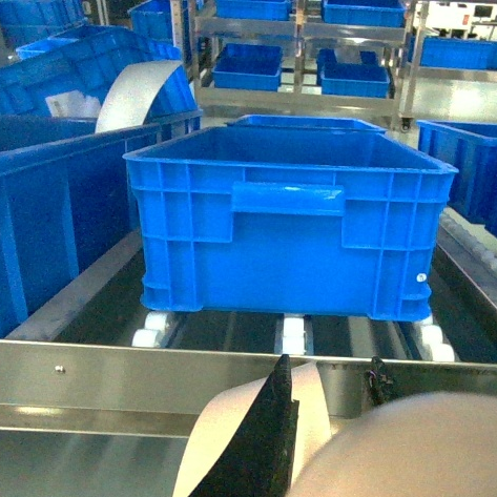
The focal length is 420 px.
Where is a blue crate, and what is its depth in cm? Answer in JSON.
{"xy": [264, 220], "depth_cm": 40.7}
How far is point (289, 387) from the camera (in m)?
0.097
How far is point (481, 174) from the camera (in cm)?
81.7
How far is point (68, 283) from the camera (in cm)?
47.8
